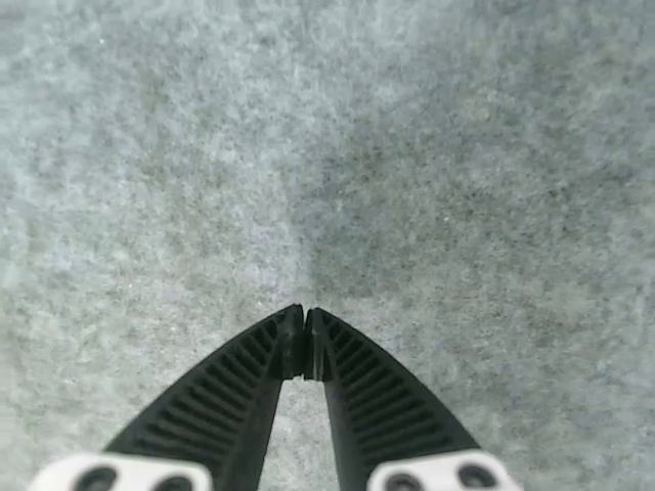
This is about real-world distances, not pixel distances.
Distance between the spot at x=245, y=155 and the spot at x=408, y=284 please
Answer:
5.6 cm
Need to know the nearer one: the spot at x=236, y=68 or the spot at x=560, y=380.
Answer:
the spot at x=236, y=68
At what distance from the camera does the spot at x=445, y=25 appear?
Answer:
11.0 cm
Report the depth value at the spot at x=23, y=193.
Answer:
12.3 cm
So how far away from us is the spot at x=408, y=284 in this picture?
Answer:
12.9 cm
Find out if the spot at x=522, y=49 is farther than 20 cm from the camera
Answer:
no
